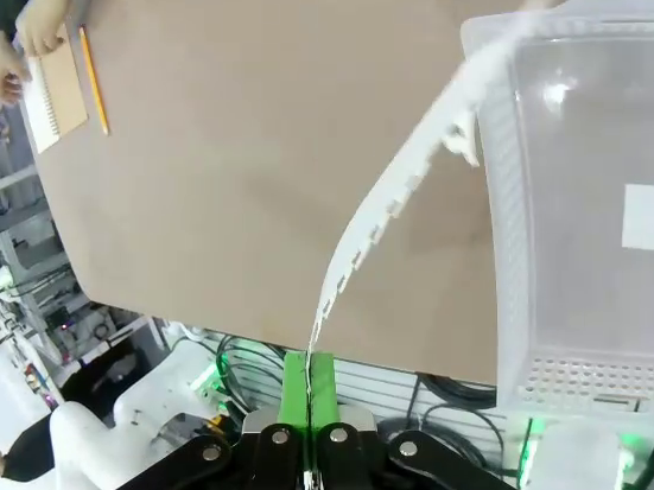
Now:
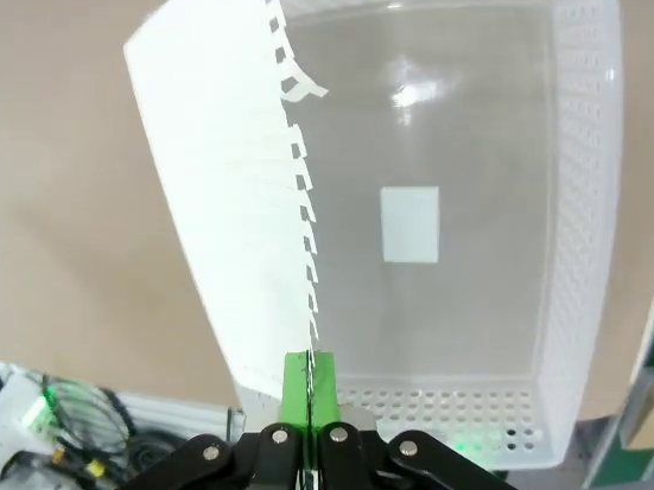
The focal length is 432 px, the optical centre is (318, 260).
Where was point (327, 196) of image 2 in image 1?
[584, 187]
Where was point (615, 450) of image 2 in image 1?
out of view
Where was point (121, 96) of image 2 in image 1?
[395, 82]
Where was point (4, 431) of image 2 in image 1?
[169, 393]
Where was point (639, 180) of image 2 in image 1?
out of view
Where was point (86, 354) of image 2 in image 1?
[305, 320]
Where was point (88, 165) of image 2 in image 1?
[351, 141]
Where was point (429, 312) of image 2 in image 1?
[649, 294]
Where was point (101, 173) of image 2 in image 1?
[365, 150]
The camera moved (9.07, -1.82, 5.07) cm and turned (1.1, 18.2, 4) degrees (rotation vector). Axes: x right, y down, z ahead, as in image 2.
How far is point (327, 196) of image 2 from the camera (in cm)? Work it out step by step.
Same point in image 1: (584, 187)
Lens distortion: too large to triangulate
Depth by eye ≈ 26.9 cm
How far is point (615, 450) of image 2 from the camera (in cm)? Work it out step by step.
Same point in image 1: out of view, so can't triangulate
Depth by eye ≈ 102.8 cm
